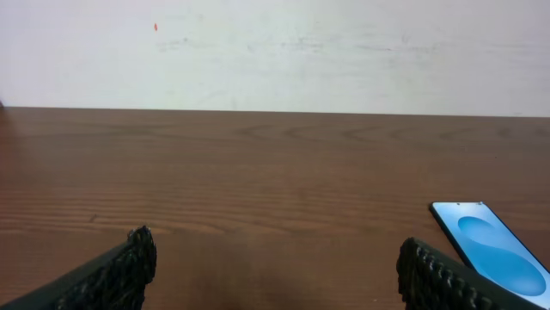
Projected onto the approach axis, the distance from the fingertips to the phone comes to 15 centimetres.
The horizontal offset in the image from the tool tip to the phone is 23 centimetres right.
